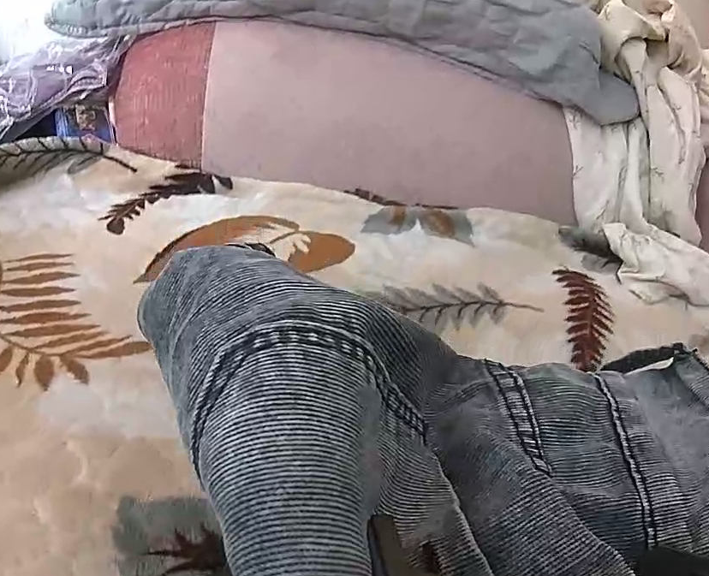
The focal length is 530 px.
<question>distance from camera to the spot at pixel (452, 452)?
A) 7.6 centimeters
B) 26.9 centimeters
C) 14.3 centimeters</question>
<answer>C</answer>
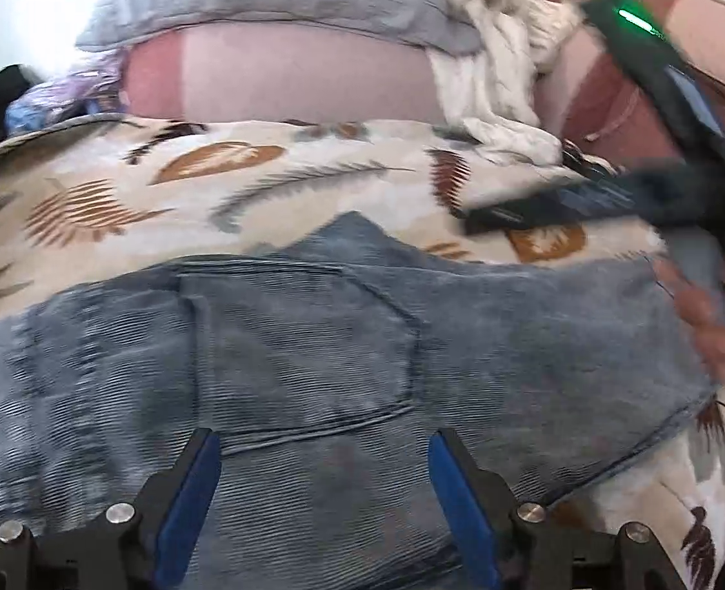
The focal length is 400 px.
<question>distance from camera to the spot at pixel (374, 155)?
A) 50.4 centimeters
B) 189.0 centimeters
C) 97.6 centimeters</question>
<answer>A</answer>
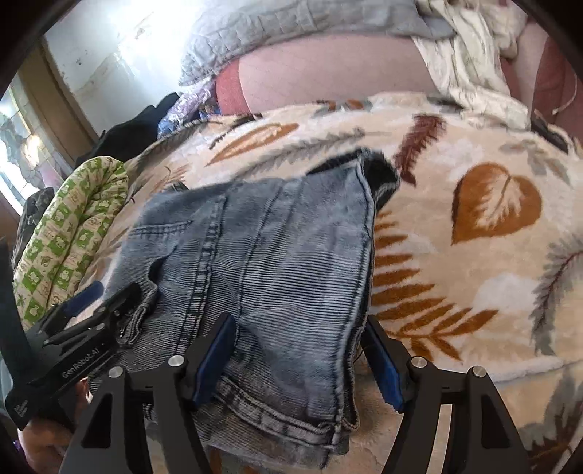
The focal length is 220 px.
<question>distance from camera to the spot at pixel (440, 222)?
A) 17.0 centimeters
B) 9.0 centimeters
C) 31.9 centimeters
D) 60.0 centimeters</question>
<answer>A</answer>
